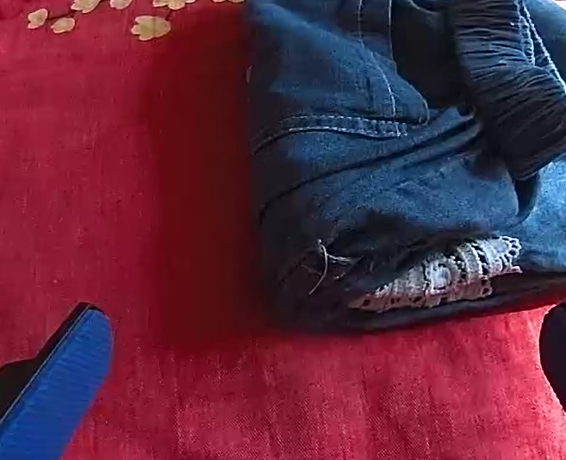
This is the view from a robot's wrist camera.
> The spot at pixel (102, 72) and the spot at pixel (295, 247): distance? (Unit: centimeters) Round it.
16 cm.
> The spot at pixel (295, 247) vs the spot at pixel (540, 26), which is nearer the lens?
The spot at pixel (295, 247).
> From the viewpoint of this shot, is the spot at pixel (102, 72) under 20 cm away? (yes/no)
No.
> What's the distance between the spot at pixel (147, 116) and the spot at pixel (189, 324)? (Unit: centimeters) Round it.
10 cm.
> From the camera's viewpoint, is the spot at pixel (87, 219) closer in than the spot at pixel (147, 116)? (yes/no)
Yes.
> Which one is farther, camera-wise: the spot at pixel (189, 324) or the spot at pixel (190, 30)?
The spot at pixel (190, 30).
